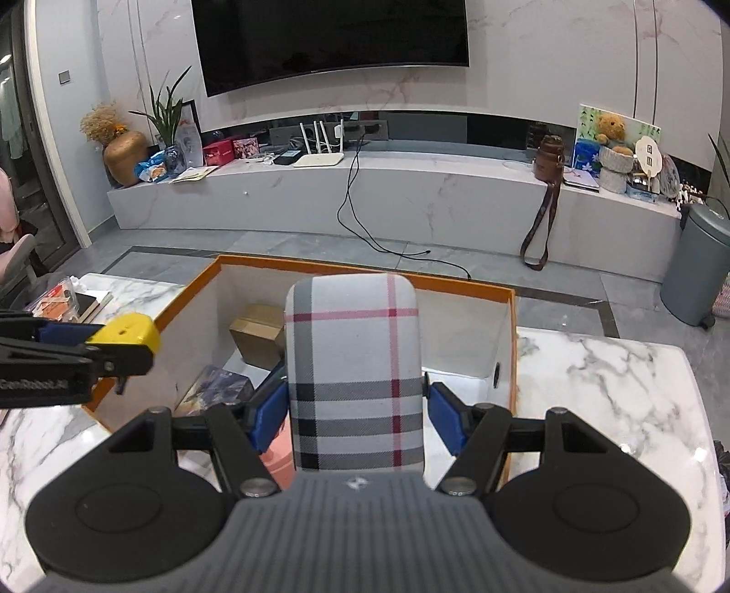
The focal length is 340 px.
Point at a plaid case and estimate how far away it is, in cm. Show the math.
Position in the image: (353, 345)
Edges: (287, 375), (421, 372)
Size in the image = sqrt((421 - 287)^2 + (375 - 372)^2) = 134 px
Real size: about 5.0 cm
Depth = focal length * real size / size in the image = 340 * 5.0 / 134 = 12.7 cm
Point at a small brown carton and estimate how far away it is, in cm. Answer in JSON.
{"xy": [257, 332], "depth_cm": 32.2}
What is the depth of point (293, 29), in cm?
99.0
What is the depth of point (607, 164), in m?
0.92
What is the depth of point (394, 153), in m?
1.29
